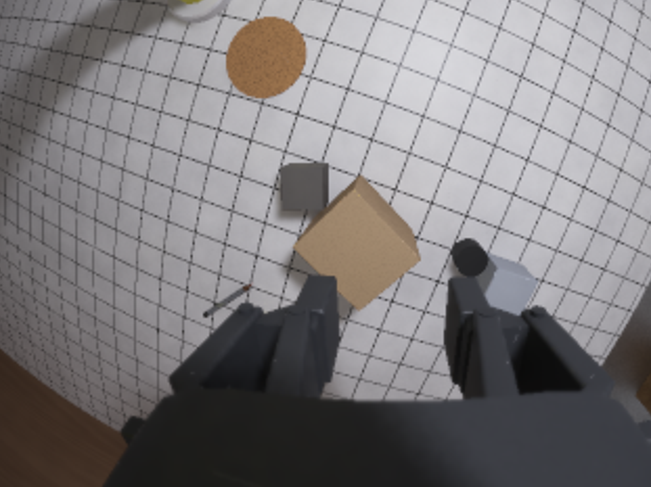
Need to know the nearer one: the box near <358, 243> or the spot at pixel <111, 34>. The box near <358, 243>.
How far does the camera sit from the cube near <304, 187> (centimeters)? 35.6 centimetres.
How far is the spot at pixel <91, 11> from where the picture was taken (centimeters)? 37.0 centimetres.
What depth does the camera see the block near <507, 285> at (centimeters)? 34.5 centimetres.
